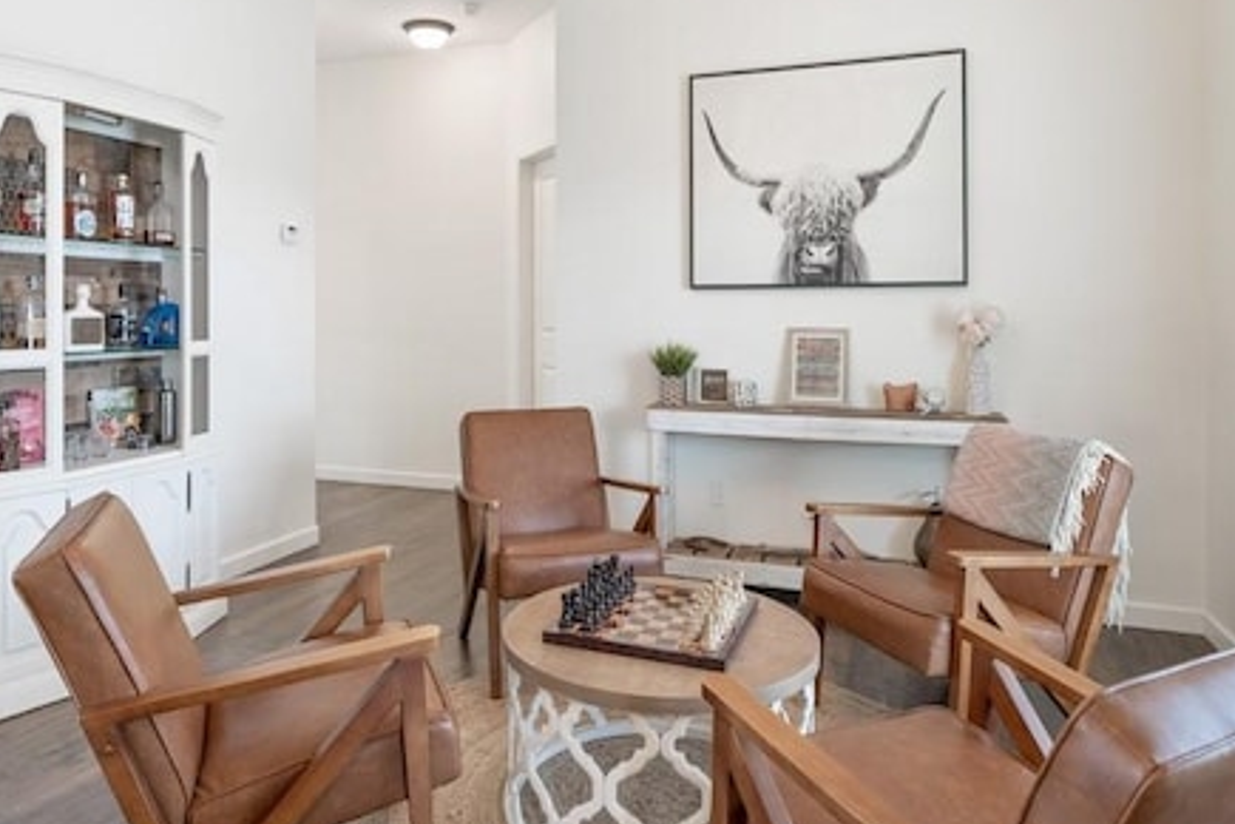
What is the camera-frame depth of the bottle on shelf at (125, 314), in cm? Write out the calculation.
Edges: (122, 280), (124, 348)
True size across the view ≈ 25.1 cm
Size in the image = √((124 - 122)² + (348 - 280)²) = 68 px
Focal length ≈ 900 px
Depth = focal length × true size / size in the image = 900 × 25.1 / 68 = 332.2 cm
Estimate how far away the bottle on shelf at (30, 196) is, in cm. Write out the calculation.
Edges: (32, 147), (32, 235)
True size across the view ≈ 28.1 cm
Size in the image = 235 - 147 = 88 px
Depth = focal length × true size / size in the image = 900 × 28.1 / 88 = 287.4 cm
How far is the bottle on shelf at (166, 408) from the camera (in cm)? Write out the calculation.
Edges: (166, 379), (166, 445)
True size across the view ≈ 25.1 cm
Size in the image = 445 - 379 = 66 px
Depth = focal length × true size / size in the image = 900 × 25.1 / 66 = 342.3 cm
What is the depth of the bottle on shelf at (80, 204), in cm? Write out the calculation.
Edges: (82, 169), (82, 240)
True size across the view ≈ 24.4 cm
Size in the image = 240 - 169 = 71 px
Depth = focal length × true size / size in the image = 900 × 24.4 / 71 = 309.3 cm
